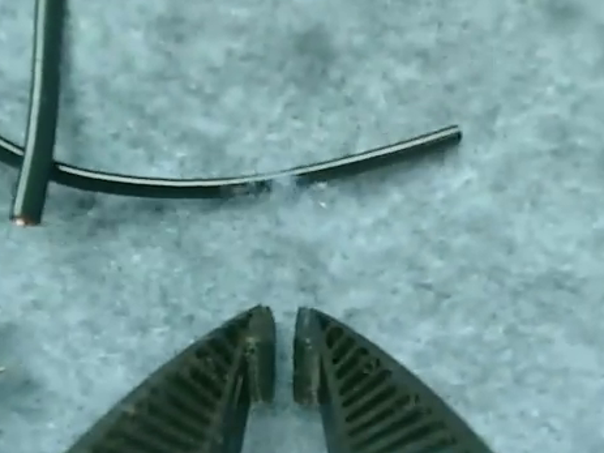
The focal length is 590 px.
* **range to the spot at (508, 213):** 11.5 cm
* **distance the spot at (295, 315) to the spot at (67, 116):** 6.2 cm
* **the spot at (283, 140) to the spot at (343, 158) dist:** 1.3 cm
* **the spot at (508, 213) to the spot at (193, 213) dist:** 6.3 cm
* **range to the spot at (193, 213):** 12.2 cm
